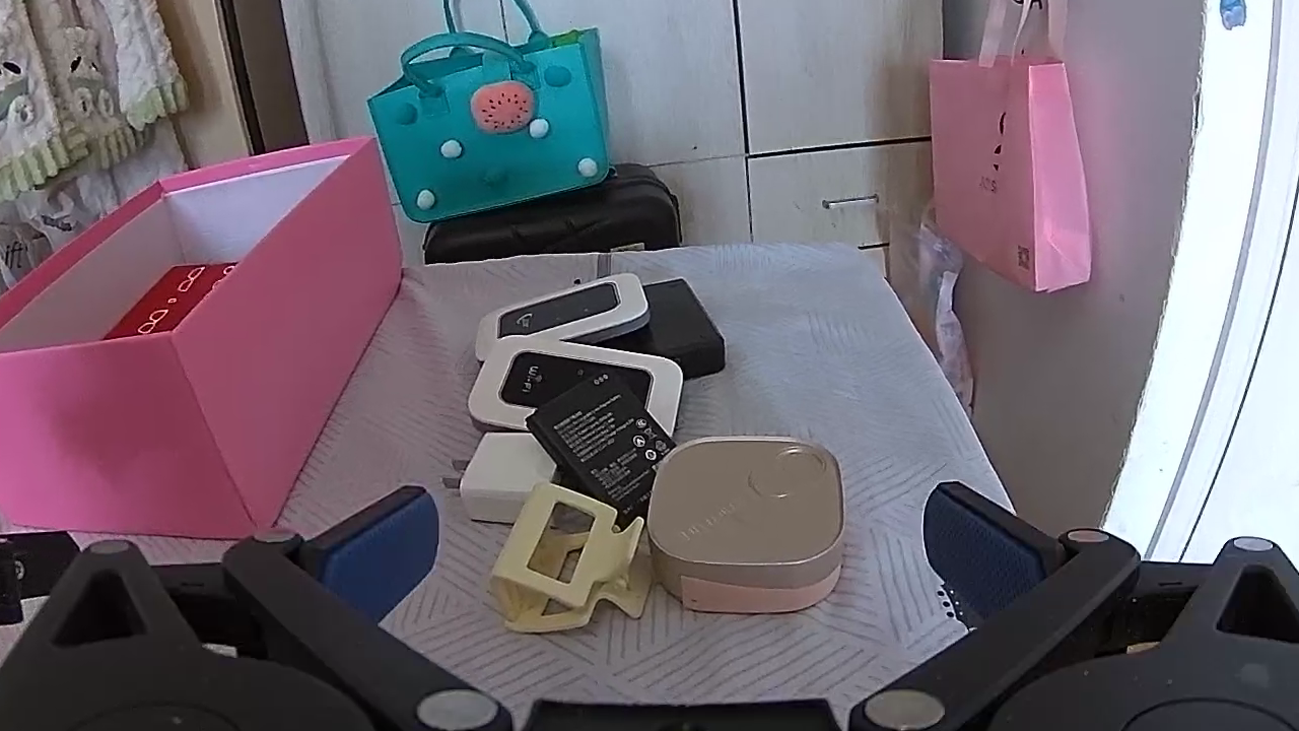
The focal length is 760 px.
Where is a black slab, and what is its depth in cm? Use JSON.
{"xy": [685, 330], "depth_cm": 40.8}
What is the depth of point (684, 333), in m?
0.406
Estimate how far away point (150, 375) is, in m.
0.252
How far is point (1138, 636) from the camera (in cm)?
7.6
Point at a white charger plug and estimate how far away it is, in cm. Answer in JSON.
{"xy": [502, 477], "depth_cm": 30.4}
